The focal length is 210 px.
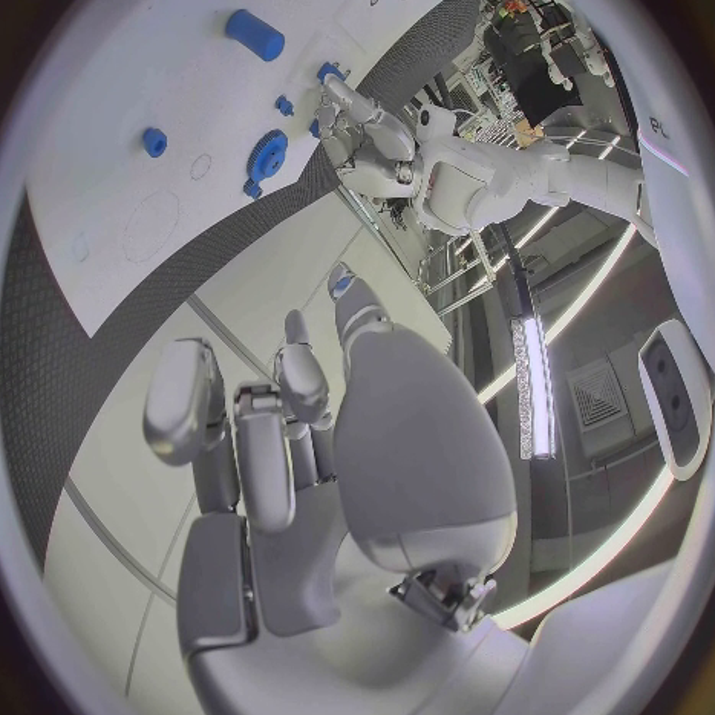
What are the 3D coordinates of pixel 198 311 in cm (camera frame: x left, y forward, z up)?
(72.9, 77.6, 17.0)

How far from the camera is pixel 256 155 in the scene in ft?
0.60

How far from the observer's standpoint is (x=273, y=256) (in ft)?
3.42

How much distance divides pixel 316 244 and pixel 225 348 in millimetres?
738

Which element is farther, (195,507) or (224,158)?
(195,507)

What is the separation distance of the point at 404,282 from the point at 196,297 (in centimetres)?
130.9

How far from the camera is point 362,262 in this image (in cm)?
143.0

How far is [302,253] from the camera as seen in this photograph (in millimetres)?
1162

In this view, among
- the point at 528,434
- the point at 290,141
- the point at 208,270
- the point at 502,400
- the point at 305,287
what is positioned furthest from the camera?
the point at 502,400

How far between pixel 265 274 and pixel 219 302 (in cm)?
27.8

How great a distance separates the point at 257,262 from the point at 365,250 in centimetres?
75.5

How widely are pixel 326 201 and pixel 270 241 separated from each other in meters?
0.48

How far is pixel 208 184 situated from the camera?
6.31 inches

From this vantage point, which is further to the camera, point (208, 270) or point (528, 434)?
point (528, 434)

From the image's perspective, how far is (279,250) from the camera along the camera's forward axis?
106.4 centimetres

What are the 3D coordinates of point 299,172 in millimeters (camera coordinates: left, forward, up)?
(116, 344, 298)

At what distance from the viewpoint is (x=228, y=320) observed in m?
0.89

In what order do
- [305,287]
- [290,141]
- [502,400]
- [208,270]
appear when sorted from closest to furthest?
[290,141] → [208,270] → [305,287] → [502,400]

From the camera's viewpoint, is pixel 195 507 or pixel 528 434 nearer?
pixel 528 434

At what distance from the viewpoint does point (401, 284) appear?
4.821 feet

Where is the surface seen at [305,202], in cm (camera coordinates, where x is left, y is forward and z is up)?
(15.5, 54.5, 37.2)

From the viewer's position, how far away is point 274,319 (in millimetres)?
1071

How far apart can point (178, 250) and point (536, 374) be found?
0.87m
